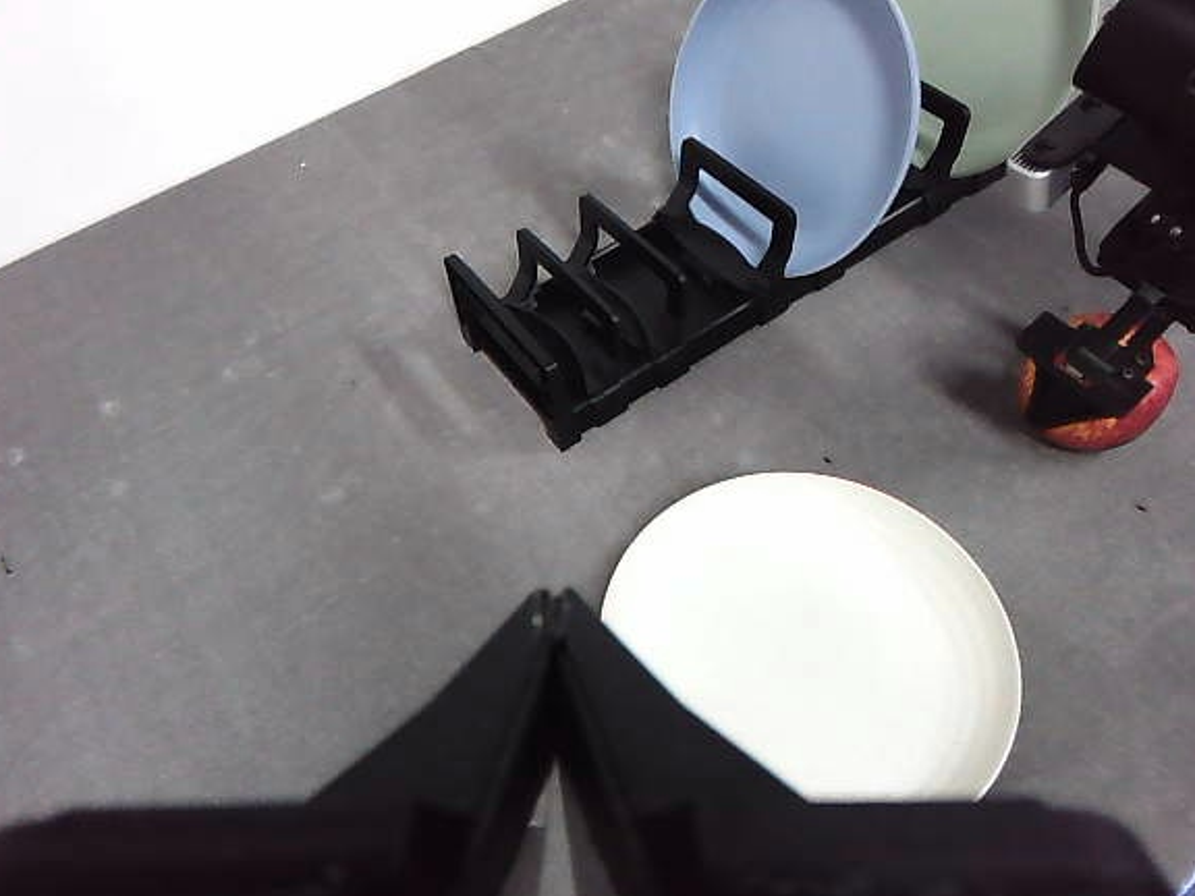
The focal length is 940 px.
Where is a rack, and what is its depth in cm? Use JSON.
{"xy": [590, 341], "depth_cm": 61.0}
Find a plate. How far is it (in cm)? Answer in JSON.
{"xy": [820, 625], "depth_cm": 49.3}
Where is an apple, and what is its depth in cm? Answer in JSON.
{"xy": [1092, 434], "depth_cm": 51.1}
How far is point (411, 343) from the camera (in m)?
0.656
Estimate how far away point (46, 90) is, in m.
0.689
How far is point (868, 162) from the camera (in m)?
0.569
